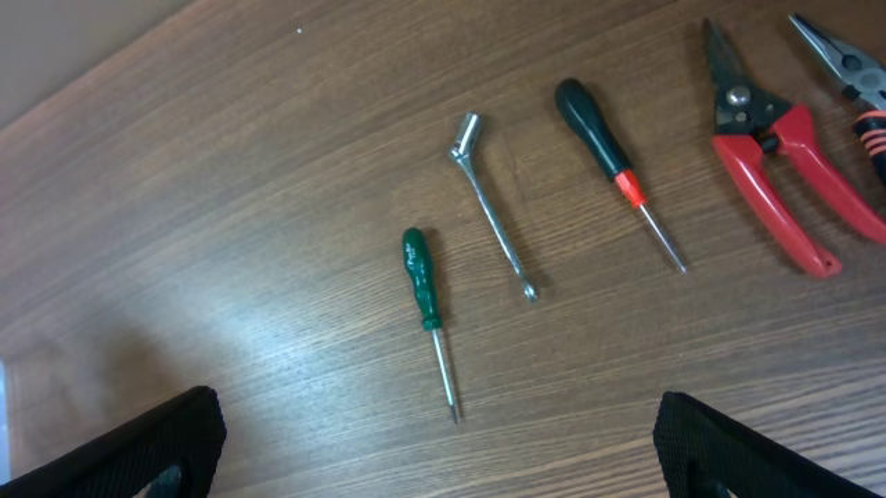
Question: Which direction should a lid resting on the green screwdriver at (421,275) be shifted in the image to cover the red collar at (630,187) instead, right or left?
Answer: right

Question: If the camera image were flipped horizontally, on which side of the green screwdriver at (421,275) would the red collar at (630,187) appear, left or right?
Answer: left

